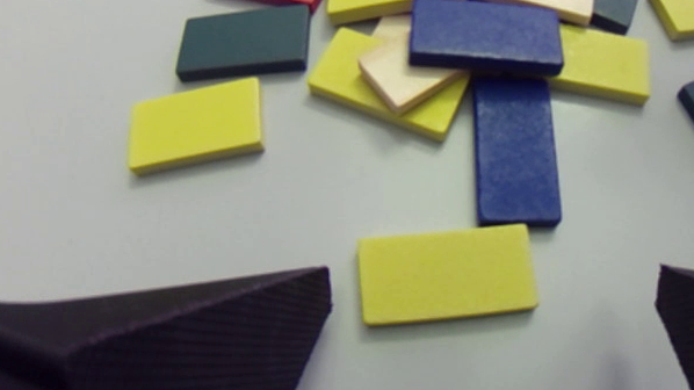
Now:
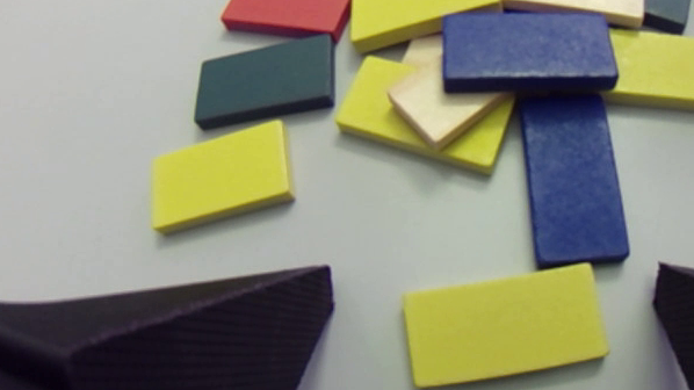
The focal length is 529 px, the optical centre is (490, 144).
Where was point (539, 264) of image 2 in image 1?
[480, 221]
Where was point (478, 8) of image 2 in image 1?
out of view
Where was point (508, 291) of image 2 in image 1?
[452, 243]
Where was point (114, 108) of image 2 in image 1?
[96, 56]
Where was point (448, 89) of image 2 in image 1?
[412, 62]
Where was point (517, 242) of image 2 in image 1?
[462, 200]
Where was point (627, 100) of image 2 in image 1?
[569, 87]
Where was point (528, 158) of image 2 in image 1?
[477, 129]
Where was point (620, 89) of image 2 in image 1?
[564, 77]
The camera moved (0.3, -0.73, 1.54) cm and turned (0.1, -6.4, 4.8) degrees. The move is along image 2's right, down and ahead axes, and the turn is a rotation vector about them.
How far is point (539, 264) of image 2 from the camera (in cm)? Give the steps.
In image 1: (480, 221)
Lens distortion: small
Corrected for the turn = (480, 221) rotated by (-0.1, 6.4, -4.8) degrees = (546, 220)
Parallax in y = 220 - 264 = -44 px
Pixels from centre = 220 - 144 = 76 px
Depth = (focal length * move down - pixels from centre * move ahead) / parallax = (529 * (-0.73) - 76 * 1.54) / (-44) = (-386.17 - 117.04) / (-44) = -503.21 / (-44) = 11.4 cm
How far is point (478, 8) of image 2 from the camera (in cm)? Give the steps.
In image 1: out of view, so can't triangulate
Estimated depth: about 13.6 cm
